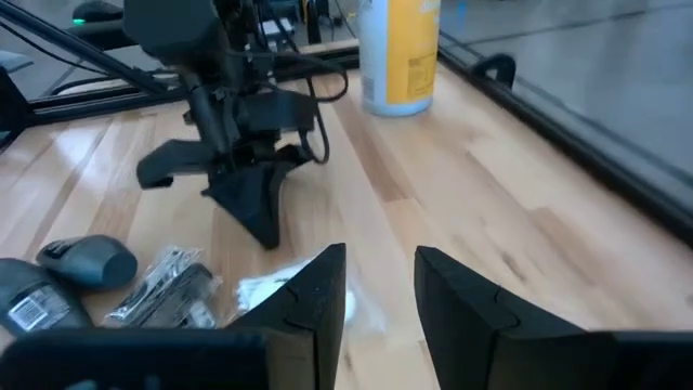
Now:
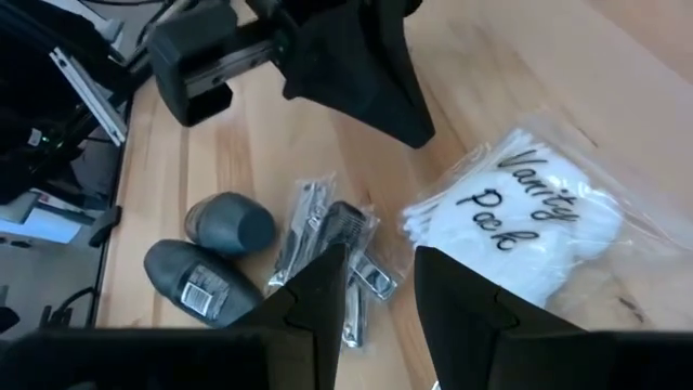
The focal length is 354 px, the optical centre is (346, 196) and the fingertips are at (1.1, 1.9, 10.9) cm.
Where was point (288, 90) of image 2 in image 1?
[206, 191]
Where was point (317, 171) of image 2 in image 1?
[187, 244]
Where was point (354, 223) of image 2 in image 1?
[204, 282]
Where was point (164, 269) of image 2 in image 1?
[2, 282]
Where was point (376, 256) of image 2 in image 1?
[210, 306]
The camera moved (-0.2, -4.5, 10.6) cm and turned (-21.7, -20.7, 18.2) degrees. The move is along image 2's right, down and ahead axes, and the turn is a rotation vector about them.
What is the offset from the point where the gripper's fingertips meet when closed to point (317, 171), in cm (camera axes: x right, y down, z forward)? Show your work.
Match in image 1: (187, 244)
Lens distortion: small
Corrected for the turn = (187, 244) rotated by (21.7, 20.7, -18.2) degrees = (324, 135)
Disparity in y = 135 − 171 = -36 px
Pixels from centre = 135 − 196 = -61 px
Depth = (focal length × move down − pixels from centre × move ahead) ÷ disparity = (354 × (-4.5) − (-61) × 10.6) ÷ (-36) = (-1593 − (-646.6)) ÷ (-36) = -946.4 ÷ (-36) = 26.3 cm
Right of the camera = (x − centre x) × depth ÷ focal length = (317 − 346) × 26.3 ÷ 354 = -2.2 cm
Down from the camera = (y − centre y) × depth ÷ focal length = (171 − 196) × 26.3 ÷ 354 = -1.9 cm
From the fingertips = (right, down, depth) − fingertips = (-2.2, -1.9, 26.3) − (1.1, 1.9, 10.9) = (-3.3, -3.8, 15.4) cm
Between the fingers? no
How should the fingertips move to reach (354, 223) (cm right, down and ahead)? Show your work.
Match in image 1: (204, 282)
Lens distortion: small
Corrected for the turn = (204, 282) rotated by (21.7, 20.7, -18.2) degrees = (350, 163)
Disparity in y = 163 − 223 = -60 px
Pixels from centre = 163 − 196 = -33 px
Depth = (focal length × move down − pixels from centre × move ahead) ÷ disparity = (354 × (-4.5) − (-33) × 10.6) ÷ (-60) = (-1593 − (-349.8)) ÷ (-60) = -1243.2 ÷ (-60) = 20.7 cm
Right of the camera = (x − centre x) × depth ÷ focal length = (354 − 346) × 20.7 ÷ 354 = 0.5 cm
Down from the camera = (y − centre y) × depth ÷ focal length = (223 − 196) × 20.7 ÷ 354 = 1.6 cm
From the fingertips = (right, down, depth) − fingertips = (0.5, 1.6, 20.7) − (1.1, 1.9, 10.9) = (-0.6, -0.3, 9.8) cm
Between the fingers? no
